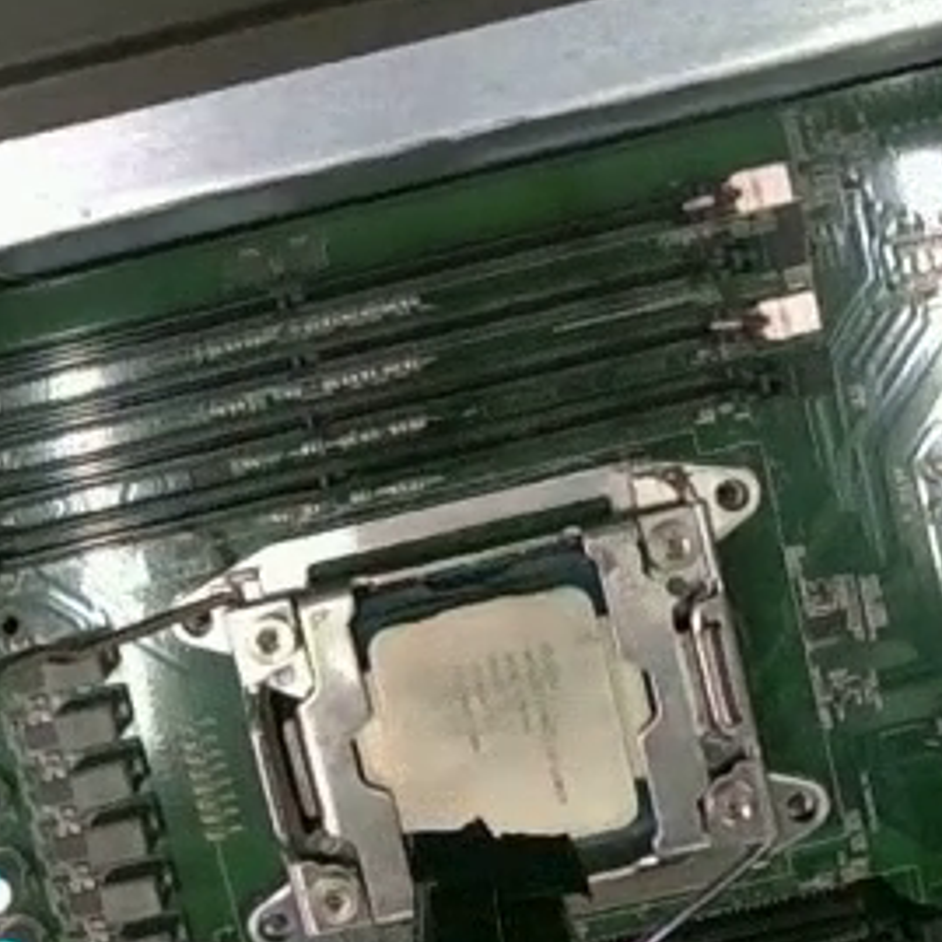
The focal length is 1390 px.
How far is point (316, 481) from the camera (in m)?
0.239
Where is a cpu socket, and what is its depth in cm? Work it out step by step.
Position in the image: (509, 660)
Opposite edges: (261, 762), (741, 661)
Apparent span = √((741 - 261)² + (762 - 661)²) = 491 px
Physical span ≈ 8.4 cm
Distance from the camera = focal length × physical span / apparent span = 1390 × 8.4 / 491 = 23.8 cm
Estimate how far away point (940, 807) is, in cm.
24.3
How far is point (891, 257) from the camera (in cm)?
23.8
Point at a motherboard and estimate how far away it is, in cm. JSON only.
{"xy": [768, 502], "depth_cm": 24.0}
